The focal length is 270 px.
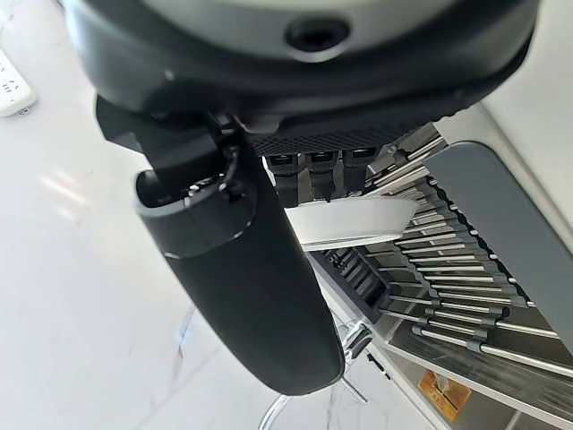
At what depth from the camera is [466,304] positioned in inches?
12.12

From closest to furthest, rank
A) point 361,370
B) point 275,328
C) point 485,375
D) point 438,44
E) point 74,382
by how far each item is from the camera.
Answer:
point 438,44 < point 275,328 < point 485,375 < point 74,382 < point 361,370

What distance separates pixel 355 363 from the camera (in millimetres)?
559

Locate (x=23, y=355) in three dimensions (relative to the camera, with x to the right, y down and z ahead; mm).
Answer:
(-400, 197, 405)

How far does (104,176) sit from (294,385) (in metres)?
0.52

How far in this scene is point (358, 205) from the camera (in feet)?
0.58

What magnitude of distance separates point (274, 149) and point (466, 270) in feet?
0.95

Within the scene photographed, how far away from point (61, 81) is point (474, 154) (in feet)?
2.04

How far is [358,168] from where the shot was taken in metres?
0.14

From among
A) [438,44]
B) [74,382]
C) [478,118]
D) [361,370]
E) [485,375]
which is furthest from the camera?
[361,370]

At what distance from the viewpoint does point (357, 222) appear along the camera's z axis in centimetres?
18.5

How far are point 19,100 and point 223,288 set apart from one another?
61.6 cm

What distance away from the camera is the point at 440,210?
236mm

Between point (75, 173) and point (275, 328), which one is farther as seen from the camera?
point (75, 173)

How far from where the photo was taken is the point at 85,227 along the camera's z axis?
0.45m

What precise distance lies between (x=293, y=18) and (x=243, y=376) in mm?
555

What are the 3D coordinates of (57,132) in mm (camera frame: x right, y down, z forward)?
(-385, -157, 452)

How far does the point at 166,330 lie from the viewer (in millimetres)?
467

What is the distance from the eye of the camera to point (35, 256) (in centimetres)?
42.4

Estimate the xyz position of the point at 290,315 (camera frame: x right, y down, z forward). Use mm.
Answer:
(1, 20, 60)

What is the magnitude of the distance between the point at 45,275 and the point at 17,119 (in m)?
0.26

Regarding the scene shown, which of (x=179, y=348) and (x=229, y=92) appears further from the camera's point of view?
(x=179, y=348)
